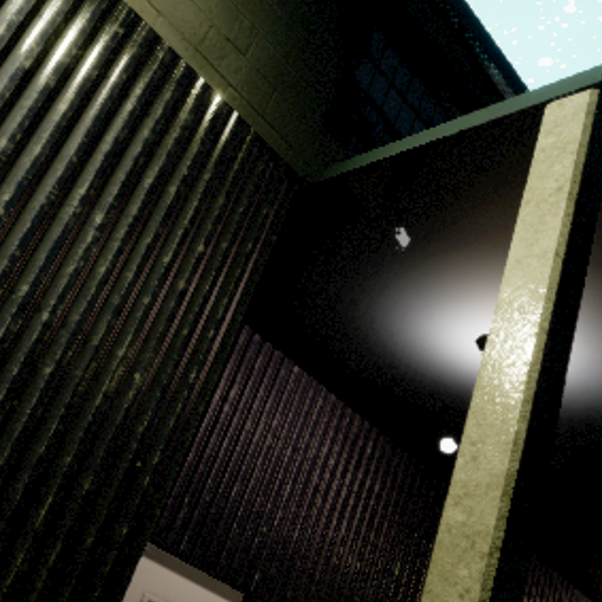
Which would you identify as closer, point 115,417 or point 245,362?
point 115,417

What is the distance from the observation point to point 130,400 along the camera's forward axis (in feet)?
12.3

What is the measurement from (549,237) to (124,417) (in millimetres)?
2304

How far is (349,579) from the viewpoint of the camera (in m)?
7.78

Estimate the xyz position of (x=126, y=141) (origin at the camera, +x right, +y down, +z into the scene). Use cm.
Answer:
(-105, -95, 396)

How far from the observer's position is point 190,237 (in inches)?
166

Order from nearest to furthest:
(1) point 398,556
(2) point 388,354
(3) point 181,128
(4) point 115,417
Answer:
(4) point 115,417 → (3) point 181,128 → (2) point 388,354 → (1) point 398,556

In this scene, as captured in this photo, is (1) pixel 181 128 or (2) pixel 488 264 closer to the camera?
(1) pixel 181 128

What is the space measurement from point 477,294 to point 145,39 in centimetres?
301

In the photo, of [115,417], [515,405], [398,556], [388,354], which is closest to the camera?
[515,405]

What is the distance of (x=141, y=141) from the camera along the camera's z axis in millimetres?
4039

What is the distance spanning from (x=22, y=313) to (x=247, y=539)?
4255 mm

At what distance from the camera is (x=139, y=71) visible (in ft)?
13.4

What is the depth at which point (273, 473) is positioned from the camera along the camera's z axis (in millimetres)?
7154

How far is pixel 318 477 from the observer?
7617 mm

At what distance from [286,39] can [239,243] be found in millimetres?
1657

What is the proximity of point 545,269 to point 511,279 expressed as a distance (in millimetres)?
145

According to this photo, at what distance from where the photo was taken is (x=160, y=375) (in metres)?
3.93

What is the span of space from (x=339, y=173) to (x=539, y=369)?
222 centimetres

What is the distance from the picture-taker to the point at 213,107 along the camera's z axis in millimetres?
4497

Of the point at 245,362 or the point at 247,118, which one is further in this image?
the point at 245,362

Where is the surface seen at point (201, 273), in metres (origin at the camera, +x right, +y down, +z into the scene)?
(-0.64, -0.17, 4.25)

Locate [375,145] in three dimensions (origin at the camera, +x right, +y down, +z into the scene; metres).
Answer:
(0.57, -1.29, 5.94)
